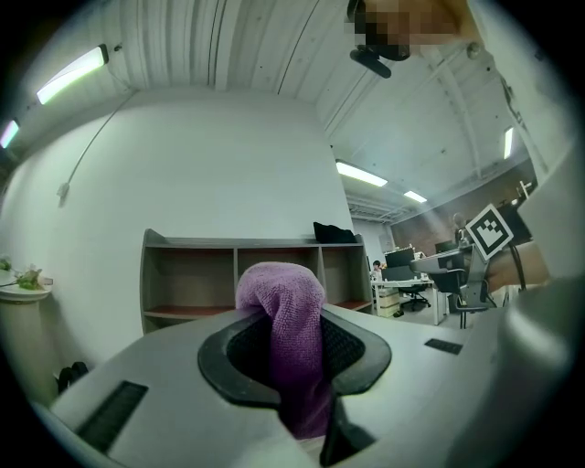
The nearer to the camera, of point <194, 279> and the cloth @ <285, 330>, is the cloth @ <285, 330>.
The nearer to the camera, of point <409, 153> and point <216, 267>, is point <216, 267>.
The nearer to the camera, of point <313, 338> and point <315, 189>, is point <313, 338>.
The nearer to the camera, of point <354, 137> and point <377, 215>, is point <354, 137>.
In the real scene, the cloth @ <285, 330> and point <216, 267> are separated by 0.513 metres, point to point.
